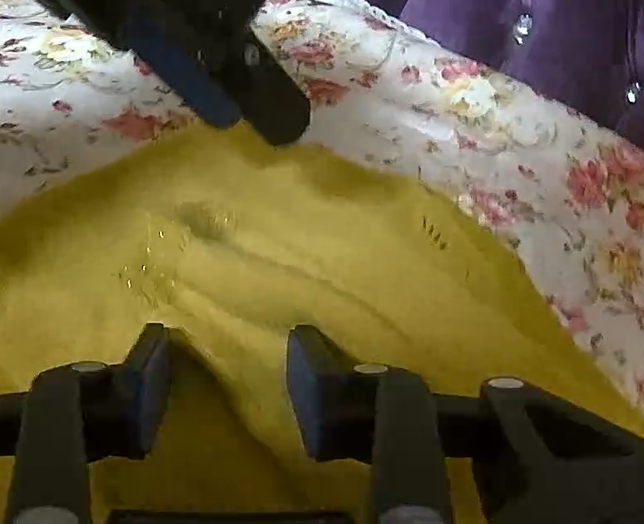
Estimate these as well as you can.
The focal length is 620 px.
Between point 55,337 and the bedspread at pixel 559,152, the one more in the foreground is point 55,337.
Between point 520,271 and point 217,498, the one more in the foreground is point 217,498.
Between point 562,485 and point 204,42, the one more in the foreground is point 562,485.
